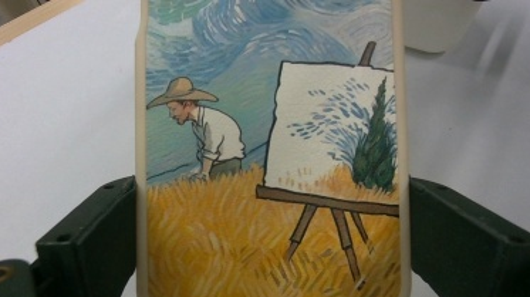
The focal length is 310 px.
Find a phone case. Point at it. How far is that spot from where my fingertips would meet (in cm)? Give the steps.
Where the fingertips would meet: at (270, 191), depth ≈ 11.4 cm
Phone case: at (272, 148), depth ≈ 8.1 cm
Ahead = object depth − fingertip depth = 8.1 − 11.4 = -3.3 cm
Right of the fingertips ≈ -0.2 cm
Down from the fingertips ≈ -1.3 cm
Straight-line distance = √(ahead² + right² + down²) = √((-3.3)² + (-0.2)² + (-1.3)²) = 3.6 cm
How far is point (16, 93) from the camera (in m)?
0.270
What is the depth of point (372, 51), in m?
0.083
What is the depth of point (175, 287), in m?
0.080
